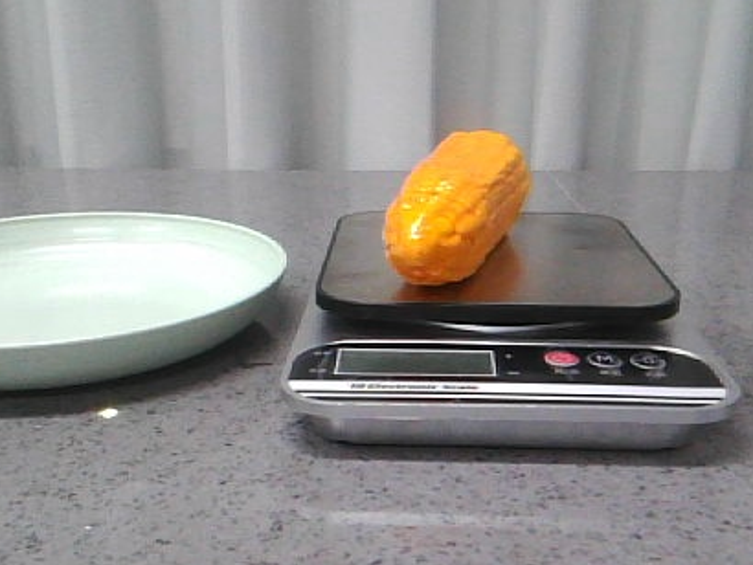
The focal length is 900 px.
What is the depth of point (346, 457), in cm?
29.6
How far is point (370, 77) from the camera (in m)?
0.75
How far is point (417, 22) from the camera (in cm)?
71.5
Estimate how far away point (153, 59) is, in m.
0.79
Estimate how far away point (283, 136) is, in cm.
77.8
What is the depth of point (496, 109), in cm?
81.4
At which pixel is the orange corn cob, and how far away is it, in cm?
(452, 211), 31.7 cm
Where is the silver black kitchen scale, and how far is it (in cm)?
(384, 360), 32.2 cm
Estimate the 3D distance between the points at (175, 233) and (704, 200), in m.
0.49
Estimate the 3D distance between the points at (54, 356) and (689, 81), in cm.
66.6
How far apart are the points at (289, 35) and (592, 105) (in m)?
0.27
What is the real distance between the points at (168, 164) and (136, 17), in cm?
12.9
